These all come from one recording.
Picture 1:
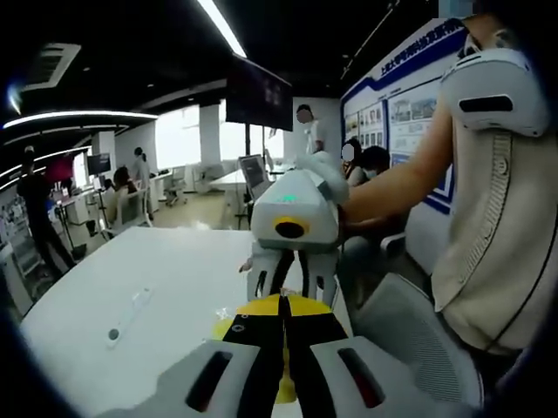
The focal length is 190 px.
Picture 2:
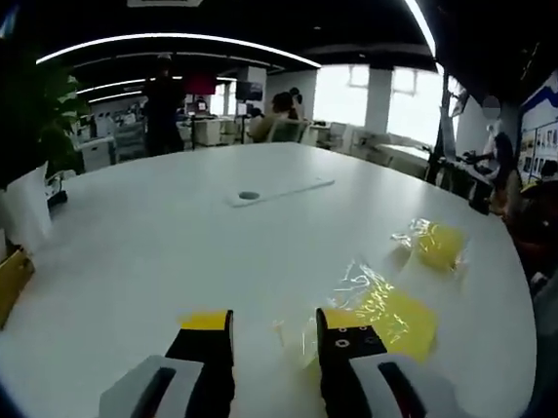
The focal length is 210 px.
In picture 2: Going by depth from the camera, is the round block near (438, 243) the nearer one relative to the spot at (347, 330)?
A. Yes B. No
B

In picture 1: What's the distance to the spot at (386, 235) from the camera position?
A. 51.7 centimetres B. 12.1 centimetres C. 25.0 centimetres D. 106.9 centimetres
D

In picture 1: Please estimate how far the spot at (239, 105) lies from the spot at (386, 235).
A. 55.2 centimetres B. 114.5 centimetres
B

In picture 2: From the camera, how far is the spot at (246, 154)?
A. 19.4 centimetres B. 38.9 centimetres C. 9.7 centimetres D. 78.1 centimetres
D

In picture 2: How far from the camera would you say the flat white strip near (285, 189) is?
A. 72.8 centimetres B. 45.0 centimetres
B

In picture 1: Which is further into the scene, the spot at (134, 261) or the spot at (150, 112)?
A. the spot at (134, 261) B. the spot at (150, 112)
B

